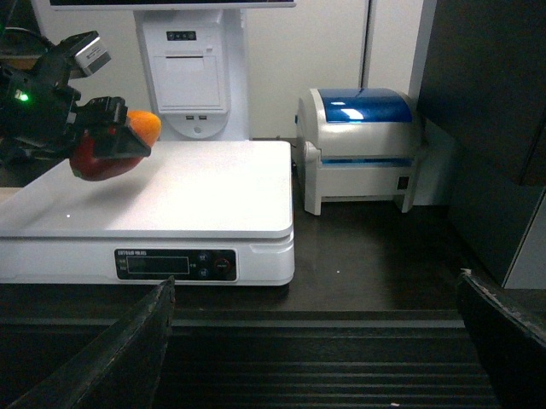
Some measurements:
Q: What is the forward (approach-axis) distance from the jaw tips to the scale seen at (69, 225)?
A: 23.3cm
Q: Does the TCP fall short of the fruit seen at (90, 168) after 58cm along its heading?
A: No
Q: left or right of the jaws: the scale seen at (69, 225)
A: Left
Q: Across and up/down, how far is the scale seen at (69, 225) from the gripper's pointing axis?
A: Left by 23.8cm, down by 12.8cm
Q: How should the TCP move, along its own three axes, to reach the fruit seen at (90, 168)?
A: Left by 20.2cm, down by 6.5cm, forward by 24.0cm
